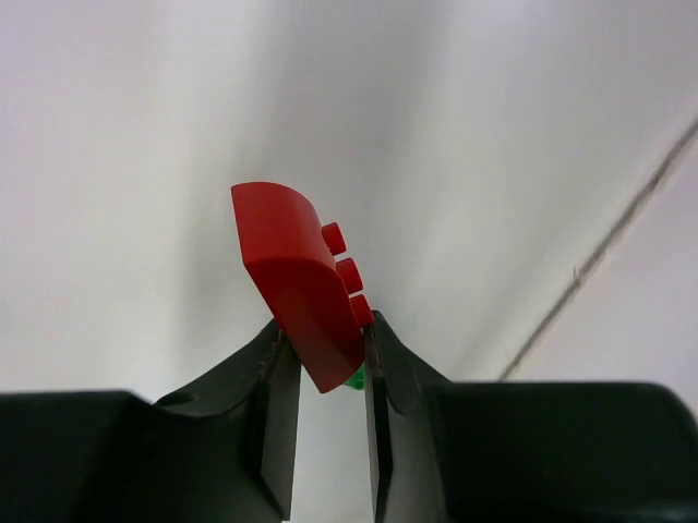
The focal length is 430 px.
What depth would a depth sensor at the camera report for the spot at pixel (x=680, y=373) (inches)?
The depth is 10.6 in.
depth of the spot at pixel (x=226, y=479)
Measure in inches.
It's about 2.4 in away.
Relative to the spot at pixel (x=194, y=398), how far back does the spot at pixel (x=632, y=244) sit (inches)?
5.4 in more distance.
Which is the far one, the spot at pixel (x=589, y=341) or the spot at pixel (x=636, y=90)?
It's the spot at pixel (x=589, y=341).
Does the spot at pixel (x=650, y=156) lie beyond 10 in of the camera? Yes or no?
No.
